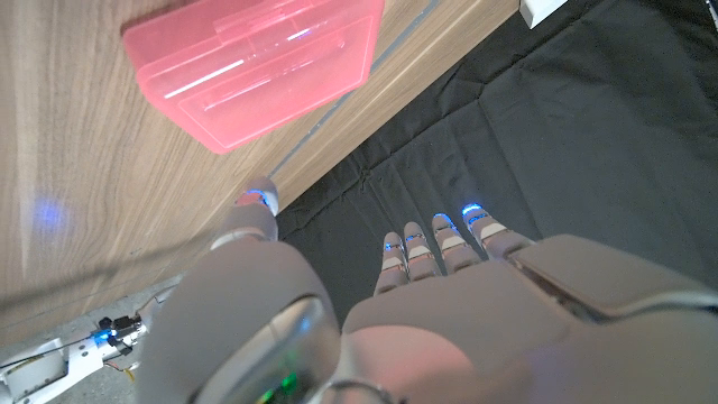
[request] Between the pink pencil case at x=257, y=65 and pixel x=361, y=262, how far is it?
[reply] 864 millimeters
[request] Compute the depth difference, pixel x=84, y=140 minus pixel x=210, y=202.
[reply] -293 millimeters
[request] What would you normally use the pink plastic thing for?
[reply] It looks like a plastic case, which is normally used for storing and carrying small items.
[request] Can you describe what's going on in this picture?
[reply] A grey robotic hand with blue lights at its fingertips is held near the edge of a wood-grain surface. A translucent pink plastic case lies on that surface, and a wrinkled black cloth fills the area beside it. Some white equipment with wires is visible in the lower left corner.
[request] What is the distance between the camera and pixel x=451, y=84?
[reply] 662 millimeters
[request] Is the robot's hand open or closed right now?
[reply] The hand is open, with its thumb spread apart from the other fingers.
